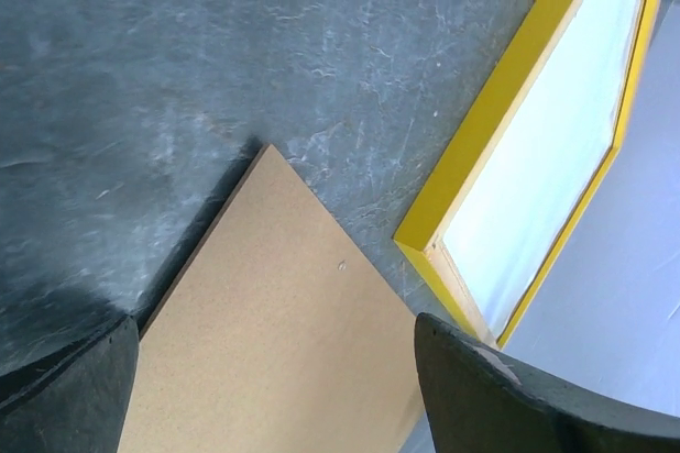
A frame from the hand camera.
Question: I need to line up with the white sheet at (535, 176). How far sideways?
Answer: right: 23.0 centimetres

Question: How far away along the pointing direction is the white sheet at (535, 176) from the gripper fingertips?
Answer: 24.8 centimetres

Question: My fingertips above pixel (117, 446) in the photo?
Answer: yes

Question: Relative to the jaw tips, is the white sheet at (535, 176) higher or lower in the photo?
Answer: higher

